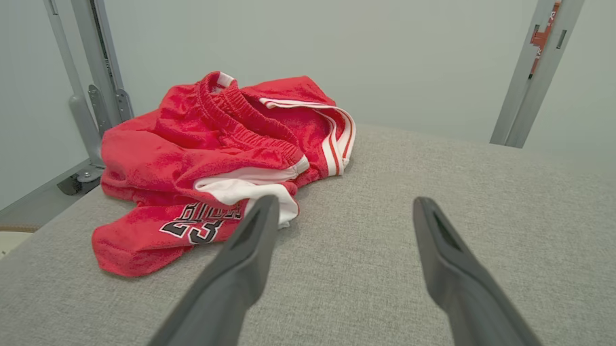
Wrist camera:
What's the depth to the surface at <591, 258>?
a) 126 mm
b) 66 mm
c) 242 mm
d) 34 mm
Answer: c) 242 mm
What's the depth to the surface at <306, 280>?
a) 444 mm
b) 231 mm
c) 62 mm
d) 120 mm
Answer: b) 231 mm
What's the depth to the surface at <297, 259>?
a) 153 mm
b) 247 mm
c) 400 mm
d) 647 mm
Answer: b) 247 mm
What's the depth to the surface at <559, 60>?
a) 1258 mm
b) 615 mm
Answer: b) 615 mm
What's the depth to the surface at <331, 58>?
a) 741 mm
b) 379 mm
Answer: a) 741 mm
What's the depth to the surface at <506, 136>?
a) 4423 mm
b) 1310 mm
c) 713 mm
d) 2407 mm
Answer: c) 713 mm
